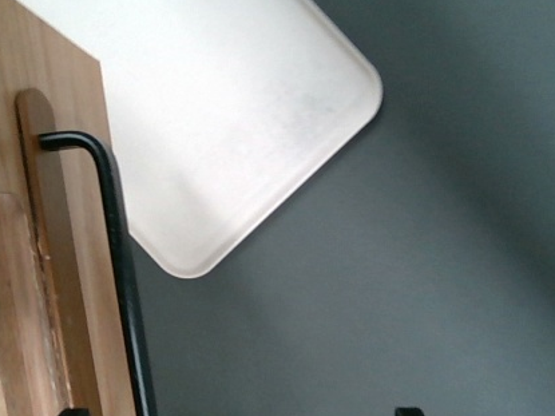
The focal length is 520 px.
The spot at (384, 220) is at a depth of 490 mm.
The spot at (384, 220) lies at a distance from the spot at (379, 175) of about 42 mm.
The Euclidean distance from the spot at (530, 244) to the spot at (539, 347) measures 100 mm.
